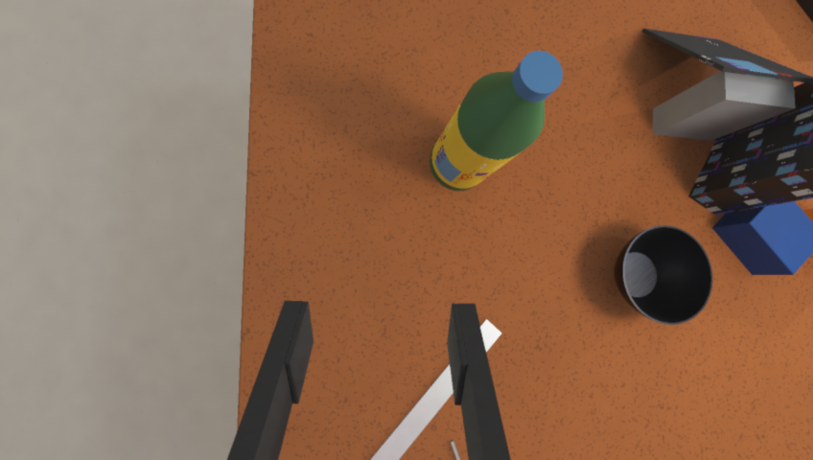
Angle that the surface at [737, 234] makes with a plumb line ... 0 degrees
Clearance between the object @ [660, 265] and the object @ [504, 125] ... 16.7 cm
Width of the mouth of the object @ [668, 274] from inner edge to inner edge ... 10.4 cm
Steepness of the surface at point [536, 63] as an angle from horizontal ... 0 degrees
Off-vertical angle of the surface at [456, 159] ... 0 degrees
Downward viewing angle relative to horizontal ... 80 degrees
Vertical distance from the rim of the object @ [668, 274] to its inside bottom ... 5.0 cm
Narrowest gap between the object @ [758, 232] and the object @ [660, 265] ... 7.2 cm
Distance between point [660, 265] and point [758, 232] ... 10.9 cm
